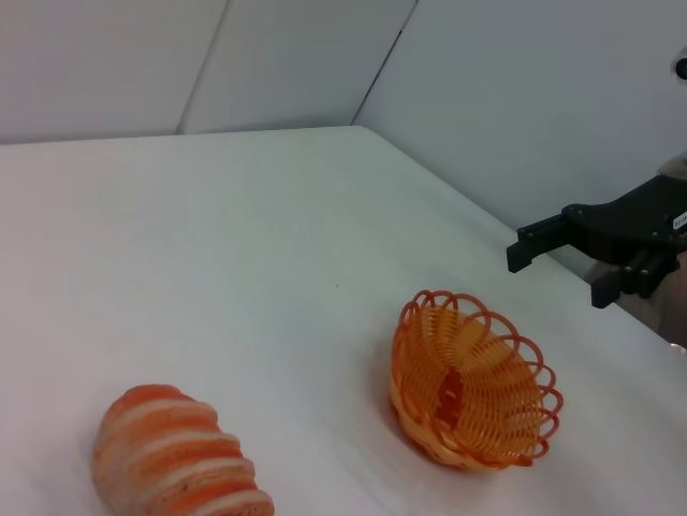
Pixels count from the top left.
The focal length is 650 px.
[request] the camera and the basket at (505,387) less than 11 in apart?
[reply] No.
[request] hey which is further back, the spot at pixel (466,95) or the bread at (177,456)
[reply] The spot at pixel (466,95) is the farther one.
[request] The spot at pixel (274,174) — depth?
[reply] The camera is 26.0 in from the spot at pixel (274,174).
[request] In this picture, how far from the camera is the spot at pixel (159,239)?
[reply] Its depth is about 18.4 in.
